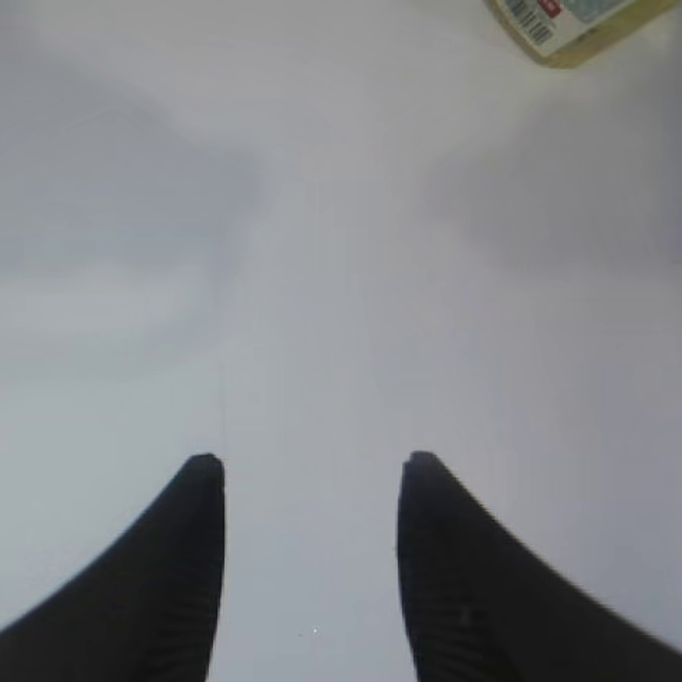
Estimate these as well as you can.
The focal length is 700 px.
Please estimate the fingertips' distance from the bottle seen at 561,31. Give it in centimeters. About 18.8cm
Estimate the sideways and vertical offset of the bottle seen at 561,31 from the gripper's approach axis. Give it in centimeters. 8.3cm to the right / 7.7cm up
